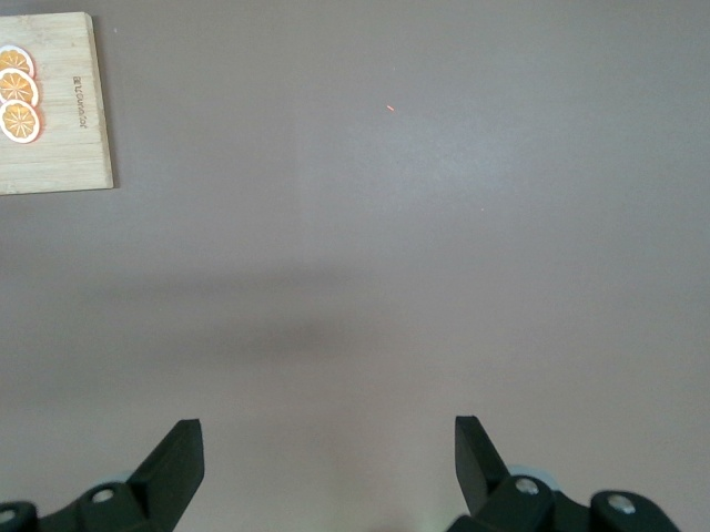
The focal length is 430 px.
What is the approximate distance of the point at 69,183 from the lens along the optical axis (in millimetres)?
615

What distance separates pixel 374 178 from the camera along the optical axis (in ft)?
2.033

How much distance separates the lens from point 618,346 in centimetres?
64.3

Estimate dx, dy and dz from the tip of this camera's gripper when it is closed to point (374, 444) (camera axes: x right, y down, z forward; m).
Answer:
(0.037, 0.221, 0.515)

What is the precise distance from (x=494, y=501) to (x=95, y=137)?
27.11 inches

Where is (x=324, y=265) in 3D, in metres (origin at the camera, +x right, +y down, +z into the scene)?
(-0.050, -0.003, 0.640)

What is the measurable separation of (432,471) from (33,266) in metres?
0.698

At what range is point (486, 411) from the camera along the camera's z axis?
0.665 metres

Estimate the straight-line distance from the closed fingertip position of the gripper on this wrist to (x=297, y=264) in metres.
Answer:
0.488

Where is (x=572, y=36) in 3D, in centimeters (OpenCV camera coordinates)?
(29.5, -31.8, 58.3)

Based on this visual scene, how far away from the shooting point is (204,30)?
1.955ft

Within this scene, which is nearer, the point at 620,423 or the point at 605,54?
the point at 605,54

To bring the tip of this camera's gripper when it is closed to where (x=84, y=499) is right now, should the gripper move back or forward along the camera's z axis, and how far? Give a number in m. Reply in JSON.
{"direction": "back", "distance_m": 0.061}

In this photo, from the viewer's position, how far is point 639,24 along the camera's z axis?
57.8 centimetres

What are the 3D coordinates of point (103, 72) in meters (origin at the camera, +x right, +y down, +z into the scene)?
(-0.363, -0.279, 0.607)

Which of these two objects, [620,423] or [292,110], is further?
[620,423]

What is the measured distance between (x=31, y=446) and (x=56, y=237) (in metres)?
0.350

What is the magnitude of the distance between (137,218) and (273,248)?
209 mm

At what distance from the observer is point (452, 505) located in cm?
69.0

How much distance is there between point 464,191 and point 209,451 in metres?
0.570

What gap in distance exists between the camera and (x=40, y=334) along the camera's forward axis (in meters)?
0.668

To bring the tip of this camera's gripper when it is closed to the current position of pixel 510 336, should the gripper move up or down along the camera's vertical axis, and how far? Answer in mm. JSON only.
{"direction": "down", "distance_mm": 44}

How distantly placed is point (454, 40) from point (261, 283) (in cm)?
44.1

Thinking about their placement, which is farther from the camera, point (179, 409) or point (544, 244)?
point (179, 409)

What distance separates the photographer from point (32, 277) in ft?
2.146
